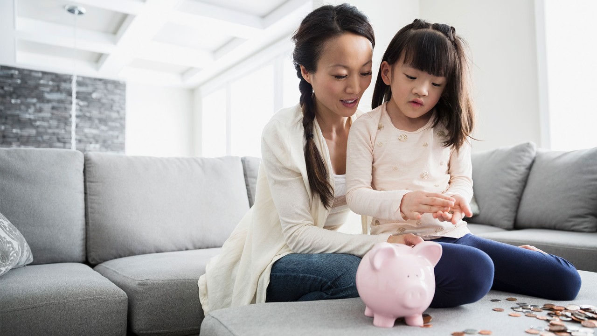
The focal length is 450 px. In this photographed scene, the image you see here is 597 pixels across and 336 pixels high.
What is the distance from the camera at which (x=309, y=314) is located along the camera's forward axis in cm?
89

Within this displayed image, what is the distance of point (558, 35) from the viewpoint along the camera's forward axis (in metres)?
3.17

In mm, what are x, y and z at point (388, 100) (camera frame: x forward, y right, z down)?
(1379, 278, -208)

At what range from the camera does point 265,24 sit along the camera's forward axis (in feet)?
17.4

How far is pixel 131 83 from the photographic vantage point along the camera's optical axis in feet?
24.9

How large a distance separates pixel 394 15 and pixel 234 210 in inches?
90.4

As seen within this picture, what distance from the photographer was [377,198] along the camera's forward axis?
42.1 inches

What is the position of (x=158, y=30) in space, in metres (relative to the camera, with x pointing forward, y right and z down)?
(5.41, -1.70, -1.67)

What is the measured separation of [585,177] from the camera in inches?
85.8

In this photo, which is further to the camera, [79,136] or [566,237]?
[79,136]

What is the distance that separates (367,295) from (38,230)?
1.48 m

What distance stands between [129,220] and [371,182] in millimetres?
1164

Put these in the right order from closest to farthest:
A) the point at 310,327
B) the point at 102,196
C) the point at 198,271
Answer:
the point at 310,327
the point at 198,271
the point at 102,196

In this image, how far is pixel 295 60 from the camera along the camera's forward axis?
1.36m

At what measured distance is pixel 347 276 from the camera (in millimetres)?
1062

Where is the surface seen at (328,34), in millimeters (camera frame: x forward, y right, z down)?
(1252, 83, -374)

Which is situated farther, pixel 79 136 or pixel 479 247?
pixel 79 136

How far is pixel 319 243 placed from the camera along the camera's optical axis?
115 centimetres

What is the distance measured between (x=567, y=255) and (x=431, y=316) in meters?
1.26

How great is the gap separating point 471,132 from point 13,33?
580 cm

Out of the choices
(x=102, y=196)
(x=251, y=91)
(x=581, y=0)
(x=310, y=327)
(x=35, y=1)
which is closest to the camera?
(x=310, y=327)

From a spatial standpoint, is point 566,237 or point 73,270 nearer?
point 73,270

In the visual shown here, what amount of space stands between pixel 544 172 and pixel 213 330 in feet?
7.09
